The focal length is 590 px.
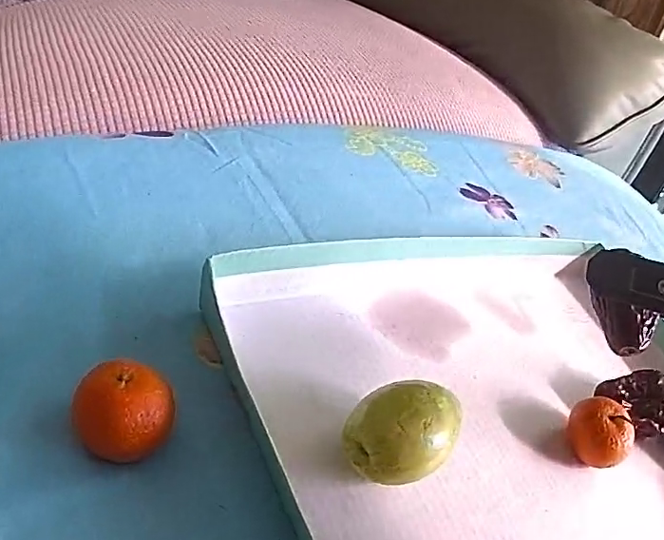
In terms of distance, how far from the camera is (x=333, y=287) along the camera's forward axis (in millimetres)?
301

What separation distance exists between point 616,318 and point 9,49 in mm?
539

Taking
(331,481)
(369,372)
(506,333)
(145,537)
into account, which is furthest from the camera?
(506,333)

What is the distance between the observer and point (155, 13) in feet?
1.953

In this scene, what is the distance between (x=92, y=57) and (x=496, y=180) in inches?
14.28

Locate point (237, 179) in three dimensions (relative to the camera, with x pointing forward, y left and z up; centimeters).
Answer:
(36.4, 5.7, 5.9)

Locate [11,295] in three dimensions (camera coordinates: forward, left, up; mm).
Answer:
(245, 148, -5)

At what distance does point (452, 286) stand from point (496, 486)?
13.1cm

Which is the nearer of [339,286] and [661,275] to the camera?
[661,275]

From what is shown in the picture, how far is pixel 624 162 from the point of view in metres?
0.795

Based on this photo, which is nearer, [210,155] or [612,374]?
[612,374]

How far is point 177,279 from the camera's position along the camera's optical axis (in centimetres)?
28.3

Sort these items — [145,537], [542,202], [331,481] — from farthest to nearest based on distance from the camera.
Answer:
[542,202]
[331,481]
[145,537]

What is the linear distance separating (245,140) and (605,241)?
310 mm

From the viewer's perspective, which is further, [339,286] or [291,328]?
[339,286]

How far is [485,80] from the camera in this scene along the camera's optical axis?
28.16 inches

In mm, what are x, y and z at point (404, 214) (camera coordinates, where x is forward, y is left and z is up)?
(389, -48, 38)

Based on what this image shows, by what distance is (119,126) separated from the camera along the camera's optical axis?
1.370 ft

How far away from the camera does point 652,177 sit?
1136 mm

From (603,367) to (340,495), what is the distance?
21.0 centimetres

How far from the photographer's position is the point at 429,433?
20.6 centimetres

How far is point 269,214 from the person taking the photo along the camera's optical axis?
345mm

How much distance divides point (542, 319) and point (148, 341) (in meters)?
0.235
